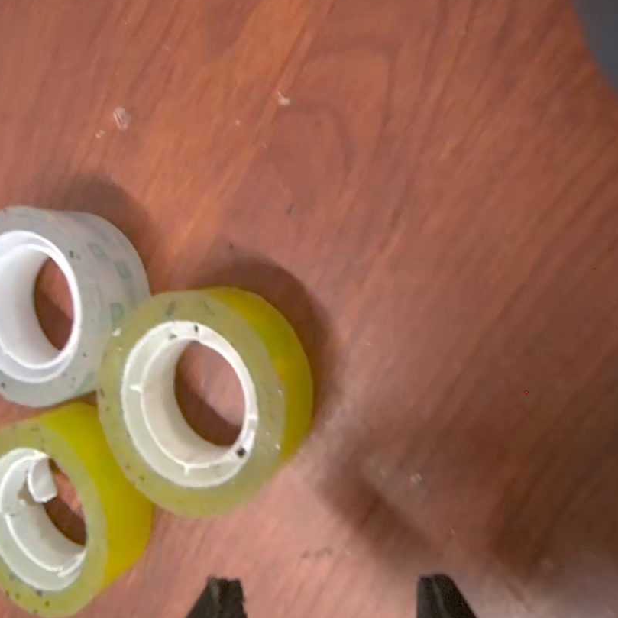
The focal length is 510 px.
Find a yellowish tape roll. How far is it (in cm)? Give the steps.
Location: (49, 571)
Edge pixels: (4, 427), (100, 591)
Apparent size = sqrt((100 - 4)^2 + (591 - 427)^2) = 190 px
True size ≈ 4.6 cm
Depth = focal length * true size / apparent size = 510 * 4.6 / 190 = 12.3 cm
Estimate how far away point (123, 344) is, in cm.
11.9
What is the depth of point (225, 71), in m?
0.123
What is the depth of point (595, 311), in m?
0.104
